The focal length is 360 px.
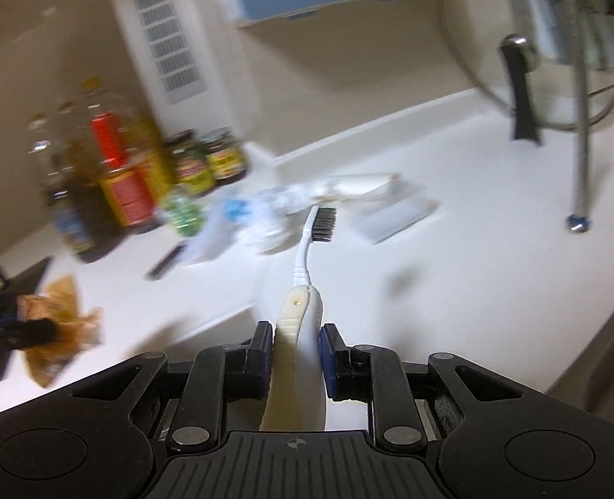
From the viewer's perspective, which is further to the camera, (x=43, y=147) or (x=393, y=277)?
(x=43, y=147)

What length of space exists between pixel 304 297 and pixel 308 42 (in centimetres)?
47.3

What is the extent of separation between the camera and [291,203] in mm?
430

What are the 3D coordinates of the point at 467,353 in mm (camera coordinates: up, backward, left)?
(-77, -243, -120)

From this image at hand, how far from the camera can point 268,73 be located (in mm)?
479

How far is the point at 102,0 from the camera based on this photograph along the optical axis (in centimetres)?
56.6

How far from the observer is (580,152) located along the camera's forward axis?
0.265 meters

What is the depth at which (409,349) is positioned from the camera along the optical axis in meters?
0.264

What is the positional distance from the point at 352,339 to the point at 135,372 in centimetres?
22.8

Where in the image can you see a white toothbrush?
[300,269]

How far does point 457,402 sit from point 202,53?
737 mm

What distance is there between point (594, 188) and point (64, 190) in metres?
0.802

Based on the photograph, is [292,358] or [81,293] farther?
[81,293]

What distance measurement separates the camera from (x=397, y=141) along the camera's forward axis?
59.7 cm

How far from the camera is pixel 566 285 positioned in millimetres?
258

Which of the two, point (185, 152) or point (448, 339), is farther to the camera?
point (185, 152)

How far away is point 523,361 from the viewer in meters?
0.219

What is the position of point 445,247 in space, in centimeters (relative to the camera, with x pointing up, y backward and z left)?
(0.1, -35.1, -14.1)
